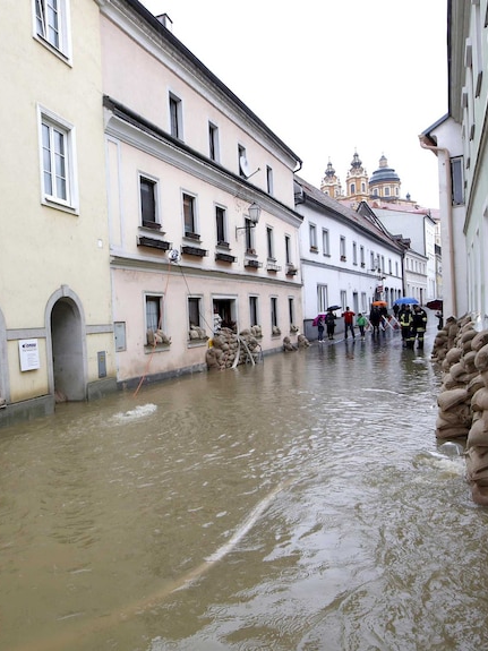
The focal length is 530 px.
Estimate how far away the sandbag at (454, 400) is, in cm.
620.3
